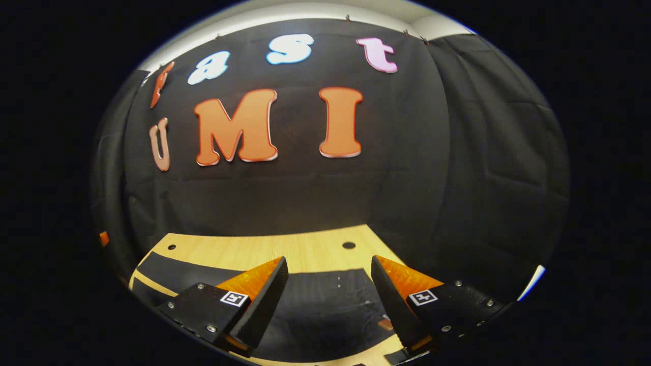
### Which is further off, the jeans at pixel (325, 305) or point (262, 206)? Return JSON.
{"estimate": "point (262, 206)"}

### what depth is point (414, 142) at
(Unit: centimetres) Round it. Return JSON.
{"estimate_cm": 67}

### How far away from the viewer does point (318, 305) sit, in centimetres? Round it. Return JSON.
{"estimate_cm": 31}

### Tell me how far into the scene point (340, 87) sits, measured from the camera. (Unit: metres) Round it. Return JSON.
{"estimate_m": 0.54}

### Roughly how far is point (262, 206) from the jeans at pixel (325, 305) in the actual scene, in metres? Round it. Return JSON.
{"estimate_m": 0.52}

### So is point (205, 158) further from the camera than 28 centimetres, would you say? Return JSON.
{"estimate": true}

